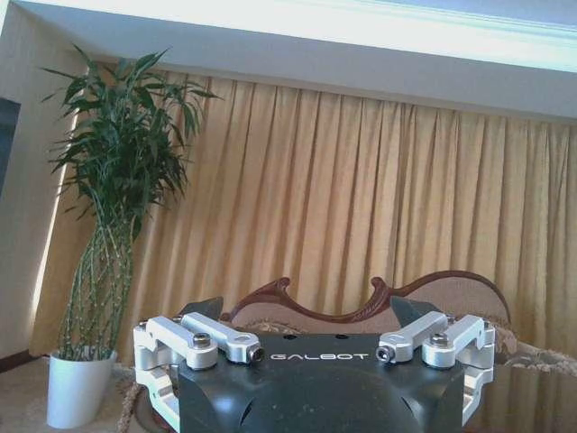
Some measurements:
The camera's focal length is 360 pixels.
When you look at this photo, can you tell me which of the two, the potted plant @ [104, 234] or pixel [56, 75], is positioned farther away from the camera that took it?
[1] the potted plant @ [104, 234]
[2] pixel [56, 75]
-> 2
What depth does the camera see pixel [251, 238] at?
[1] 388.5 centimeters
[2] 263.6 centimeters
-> 2
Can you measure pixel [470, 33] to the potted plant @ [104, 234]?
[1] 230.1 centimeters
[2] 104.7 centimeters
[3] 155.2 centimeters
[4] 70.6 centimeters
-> 1
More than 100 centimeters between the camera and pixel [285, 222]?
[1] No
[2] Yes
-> 2
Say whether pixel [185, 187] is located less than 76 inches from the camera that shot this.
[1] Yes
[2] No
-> 2
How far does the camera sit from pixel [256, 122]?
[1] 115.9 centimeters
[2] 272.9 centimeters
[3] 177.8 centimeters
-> 2
